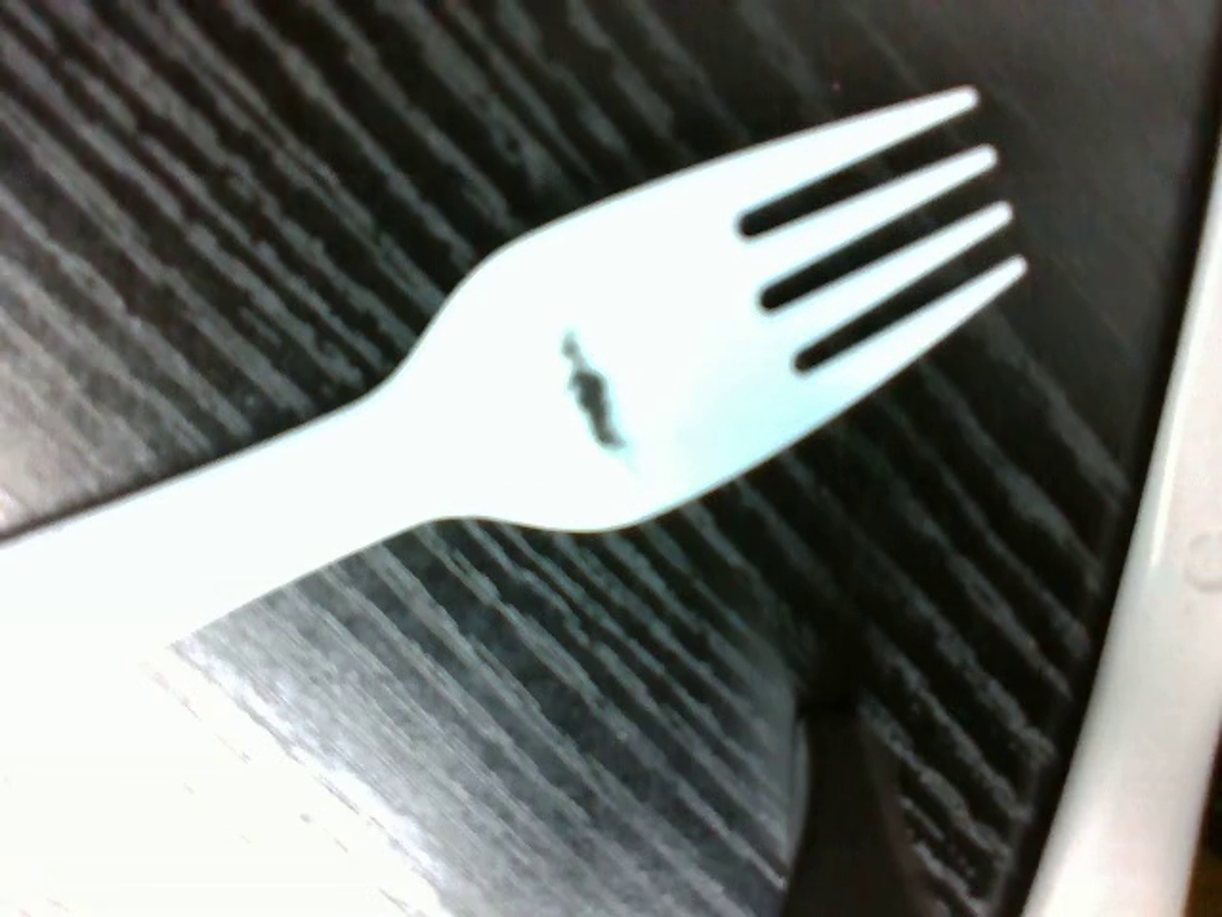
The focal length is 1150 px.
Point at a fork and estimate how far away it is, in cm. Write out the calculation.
Pixel: (604, 373)
Edge pixels: (457, 289), (560, 527)
Size in pixels = sqrt((560 - 457)^2 + (527 - 289)^2) = 259 px
True size ≈ 2.3 cm
Distance = focal length * true size / size in pixels = 1150 * 2.3 / 259 = 10.2 cm
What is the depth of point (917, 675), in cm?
11.7
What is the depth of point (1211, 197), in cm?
10.4
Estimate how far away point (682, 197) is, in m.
0.096
